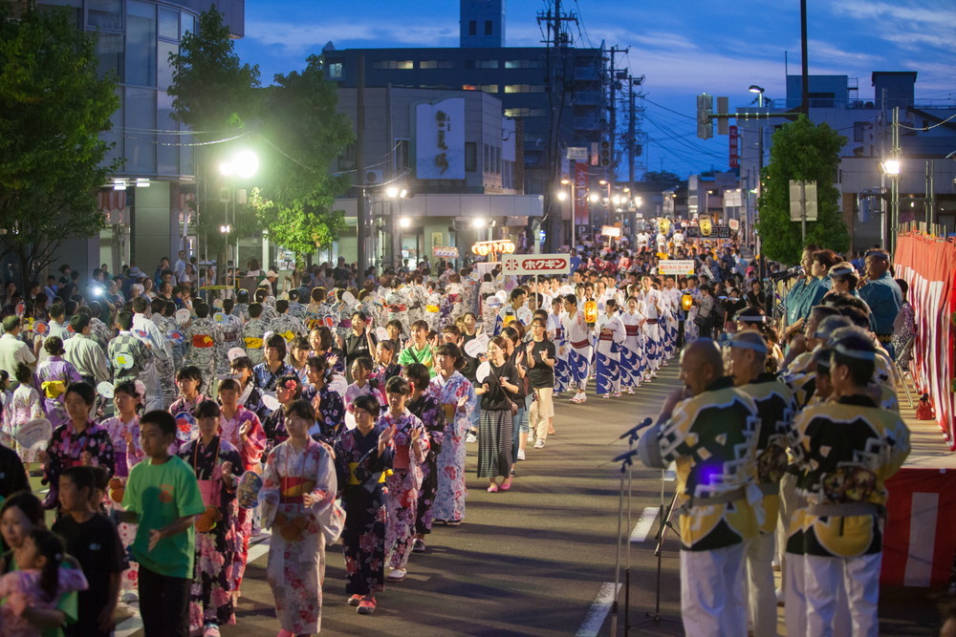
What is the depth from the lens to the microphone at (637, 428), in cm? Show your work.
Opposite edges: (620, 439), (651, 417)
True size across the line of sight ≈ 21.3 cm
Size in the image = √((651 - 620)² + (439 - 417)²) = 38 px
Focal length ≈ 1200 px
Depth = focal length × true size / size in the image = 1200 × 21.3 / 38 = 672.6 cm
